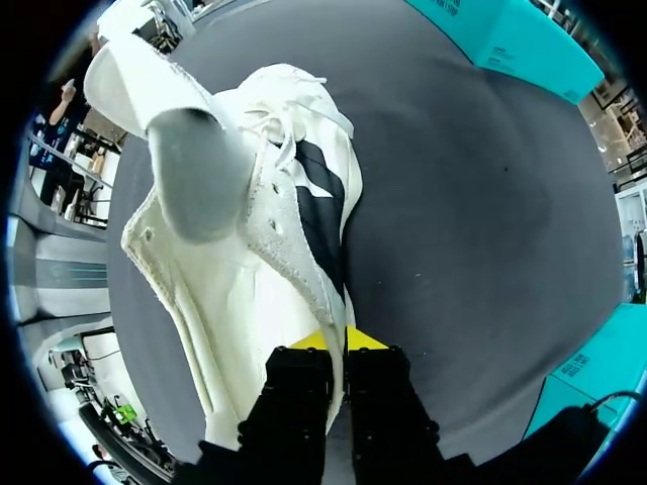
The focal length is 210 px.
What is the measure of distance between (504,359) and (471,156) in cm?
19.4

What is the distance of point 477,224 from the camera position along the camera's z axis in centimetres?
14.9

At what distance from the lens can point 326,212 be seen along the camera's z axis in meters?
0.123

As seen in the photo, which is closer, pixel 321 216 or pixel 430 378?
pixel 321 216

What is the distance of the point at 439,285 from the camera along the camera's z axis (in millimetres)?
150

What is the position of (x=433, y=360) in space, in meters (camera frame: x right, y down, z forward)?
(0.077, 0.092, 0.145)

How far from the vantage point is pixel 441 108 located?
0.523ft

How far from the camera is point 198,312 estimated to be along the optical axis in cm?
11.7

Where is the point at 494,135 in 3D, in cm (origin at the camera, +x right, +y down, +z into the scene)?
(15.9, -11.5, 15.1)

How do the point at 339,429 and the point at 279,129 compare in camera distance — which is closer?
the point at 279,129

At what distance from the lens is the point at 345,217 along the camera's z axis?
0.155 meters

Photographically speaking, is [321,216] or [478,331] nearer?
[321,216]

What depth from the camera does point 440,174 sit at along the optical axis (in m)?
0.156

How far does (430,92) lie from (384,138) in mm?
88

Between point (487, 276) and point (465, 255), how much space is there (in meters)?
0.029

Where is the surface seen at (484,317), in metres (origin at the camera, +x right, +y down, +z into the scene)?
(0.123, 0.058, 0.142)

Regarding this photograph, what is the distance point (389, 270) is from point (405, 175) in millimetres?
77

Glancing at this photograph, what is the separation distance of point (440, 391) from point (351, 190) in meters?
0.188

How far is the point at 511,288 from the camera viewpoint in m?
0.141

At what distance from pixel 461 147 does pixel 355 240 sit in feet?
0.434

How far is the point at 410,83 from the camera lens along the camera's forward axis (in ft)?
0.541
